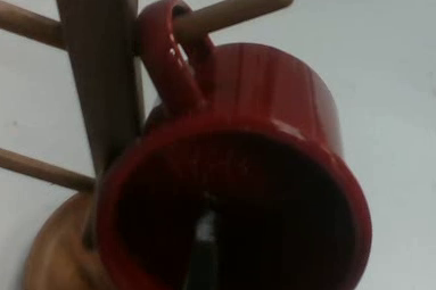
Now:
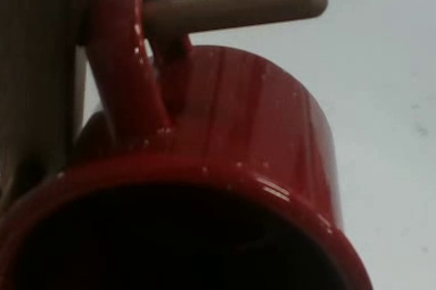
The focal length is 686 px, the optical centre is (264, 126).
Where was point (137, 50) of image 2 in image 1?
[172, 50]
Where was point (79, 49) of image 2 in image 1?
[135, 59]
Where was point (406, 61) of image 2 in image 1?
[417, 37]
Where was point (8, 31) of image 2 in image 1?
[88, 53]
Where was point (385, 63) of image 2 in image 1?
[397, 42]
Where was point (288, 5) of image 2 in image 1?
[267, 3]
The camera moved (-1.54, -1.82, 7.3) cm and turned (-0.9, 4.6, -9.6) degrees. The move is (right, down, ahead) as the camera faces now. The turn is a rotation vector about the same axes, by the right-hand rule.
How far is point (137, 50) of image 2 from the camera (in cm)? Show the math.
Same point in image 1: (172, 50)
Lens distortion: small
With the camera's turn undone = (172, 50) rotated by (0.9, -4.6, 9.6) degrees = (130, 19)
Shift in y = 19 − 50 = -31 px
Pixels from centre = 19 − 126 = -107 px
Depth = (focal length × move down − pixels from centre × move ahead) / shift = (686 × (-1.82) − (-107) × 7.3) / (-31) = (-1248.52 − (-781.1)) / (-31) = -467.42 / (-31) = 15.1 cm
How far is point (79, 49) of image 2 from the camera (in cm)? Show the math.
Same point in image 1: (135, 59)
Lens distortion: small
With the camera's turn undone = (135, 59) rotated by (0.9, -4.6, 9.6) degrees = (91, 21)
Shift in y = 21 − 49 = -28 px
Pixels from centre = 21 − 126 = -105 px
Depth = (focal length × move down − pixels from centre × move ahead) / shift = (686 × (-1.82) − (-105) × 7.3) / (-28) = (-1248.52 − (-766.5)) / (-28) = -482.02 / (-28) = 17.2 cm
